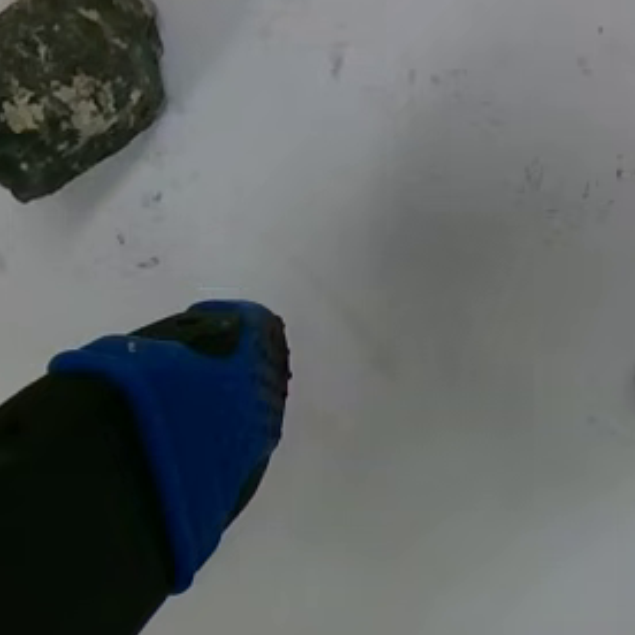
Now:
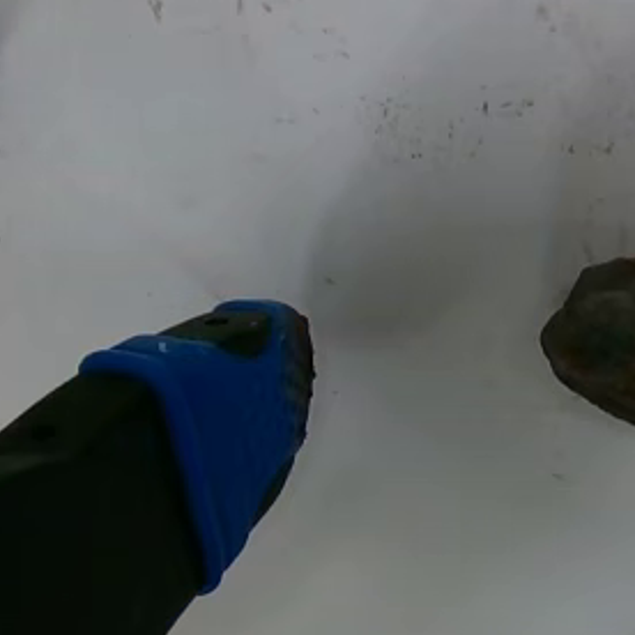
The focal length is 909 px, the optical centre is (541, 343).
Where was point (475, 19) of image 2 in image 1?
[618, 97]
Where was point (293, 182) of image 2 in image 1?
[437, 228]
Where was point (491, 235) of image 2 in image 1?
[610, 285]
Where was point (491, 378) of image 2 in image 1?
[594, 413]
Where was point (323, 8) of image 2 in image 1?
[485, 79]
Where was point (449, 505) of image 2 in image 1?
[541, 527]
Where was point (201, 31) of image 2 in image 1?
[374, 91]
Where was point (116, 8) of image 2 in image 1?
[300, 67]
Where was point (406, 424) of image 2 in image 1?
[511, 451]
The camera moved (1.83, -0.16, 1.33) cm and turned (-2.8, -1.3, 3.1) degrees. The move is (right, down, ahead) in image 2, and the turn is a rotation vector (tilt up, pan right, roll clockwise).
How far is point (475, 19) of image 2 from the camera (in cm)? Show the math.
Match in image 1: (618, 97)
Lens distortion: small
Without the rotation = (618, 97) rotated by (2.8, 1.3, -3.1) degrees = (625, 44)
Shift in x = 625 − 475 = 150 px
Pixels from centre = 625 − 541 = 84 px
Depth = (focal length × move right − pixels from centre × move ahead) ÷ shift = (909 × 1.83 − 84 × 1.33) ÷ 150 = (1663.47 − 111.72) ÷ 150 = 1551.75 ÷ 150 = 10.3 cm
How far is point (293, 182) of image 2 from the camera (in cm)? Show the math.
Match in image 1: (437, 228)
Lens distortion: small
Without the rotation = (437, 228) rotated by (2.8, 1.3, -3.1) degrees = (450, 188)
Shift in x = 450 − 293 = 157 px
Pixels from centre = 450 − 541 = -91 px
Depth = (focal length × move right − pixels from centre × move ahead) ÷ shift = (909 × 1.83 − (-91) × 1.33) ÷ 157 = (1663.47 − (-121.03)) ÷ 157 = 1784.5 ÷ 157 = 11.4 cm
